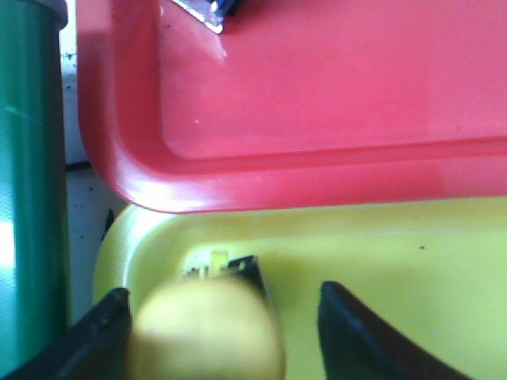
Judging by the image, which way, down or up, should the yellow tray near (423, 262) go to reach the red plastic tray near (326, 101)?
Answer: up
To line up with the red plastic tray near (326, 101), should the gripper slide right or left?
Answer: right
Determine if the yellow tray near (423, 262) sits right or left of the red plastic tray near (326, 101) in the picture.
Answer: right
